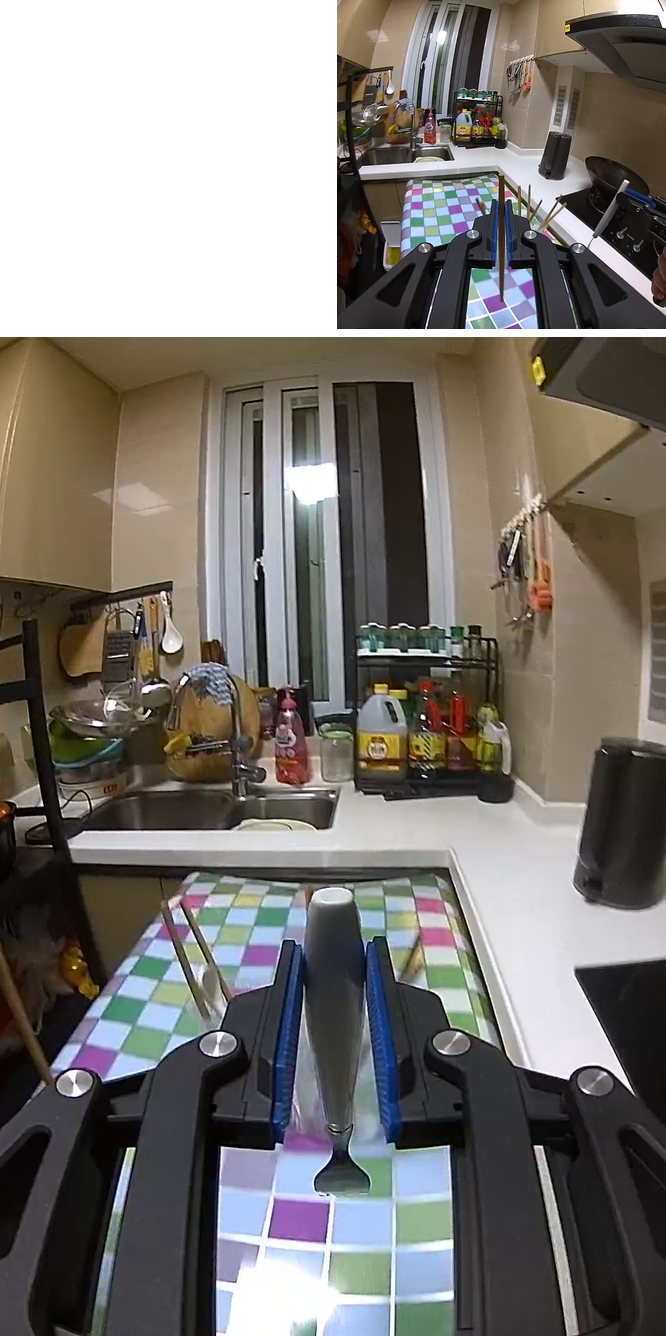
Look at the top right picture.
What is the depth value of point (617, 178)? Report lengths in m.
0.630 metres
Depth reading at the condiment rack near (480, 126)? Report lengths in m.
1.209 metres
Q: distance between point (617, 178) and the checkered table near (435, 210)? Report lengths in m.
0.854 metres
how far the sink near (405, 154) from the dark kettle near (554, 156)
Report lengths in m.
1.034 metres
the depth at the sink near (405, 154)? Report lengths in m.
1.022 metres
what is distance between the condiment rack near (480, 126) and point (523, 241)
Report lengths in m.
1.199 metres
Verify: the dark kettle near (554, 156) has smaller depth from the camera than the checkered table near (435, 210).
no
